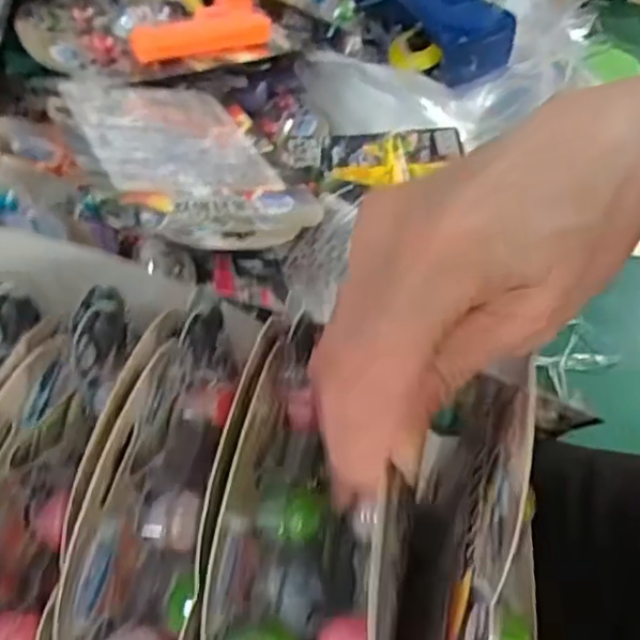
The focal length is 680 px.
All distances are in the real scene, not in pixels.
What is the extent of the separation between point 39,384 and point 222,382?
0.057 m

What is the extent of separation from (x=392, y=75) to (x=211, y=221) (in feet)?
0.843

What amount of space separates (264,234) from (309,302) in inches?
2.54

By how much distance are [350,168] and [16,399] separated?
14.76 inches

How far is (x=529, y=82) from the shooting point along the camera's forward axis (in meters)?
0.659

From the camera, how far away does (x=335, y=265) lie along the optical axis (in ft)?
1.507

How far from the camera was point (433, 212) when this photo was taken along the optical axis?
16.4cm

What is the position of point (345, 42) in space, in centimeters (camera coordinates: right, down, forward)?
(2.4, -26.8, 66.3)

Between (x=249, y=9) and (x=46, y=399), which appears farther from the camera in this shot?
(x=249, y=9)

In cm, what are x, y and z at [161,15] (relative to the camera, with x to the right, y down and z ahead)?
(-12.2, -23.4, 52.8)

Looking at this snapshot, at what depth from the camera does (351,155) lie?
535 millimetres

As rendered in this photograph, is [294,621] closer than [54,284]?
Yes

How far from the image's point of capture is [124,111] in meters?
0.463

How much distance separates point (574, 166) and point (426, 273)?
5.8 centimetres

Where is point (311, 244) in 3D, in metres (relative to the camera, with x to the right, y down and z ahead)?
(-0.005, -0.051, 0.461)

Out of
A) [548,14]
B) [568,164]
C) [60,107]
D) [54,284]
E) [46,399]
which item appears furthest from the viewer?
[548,14]

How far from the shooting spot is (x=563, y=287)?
0.172m

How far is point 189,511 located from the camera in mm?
207

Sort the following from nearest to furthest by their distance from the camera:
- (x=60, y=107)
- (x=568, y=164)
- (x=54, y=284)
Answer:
1. (x=568, y=164)
2. (x=54, y=284)
3. (x=60, y=107)

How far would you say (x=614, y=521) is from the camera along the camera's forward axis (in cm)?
47.7

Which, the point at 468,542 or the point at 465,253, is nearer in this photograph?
the point at 465,253

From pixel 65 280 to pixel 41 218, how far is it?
13.7 cm

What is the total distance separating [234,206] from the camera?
41.3 centimetres
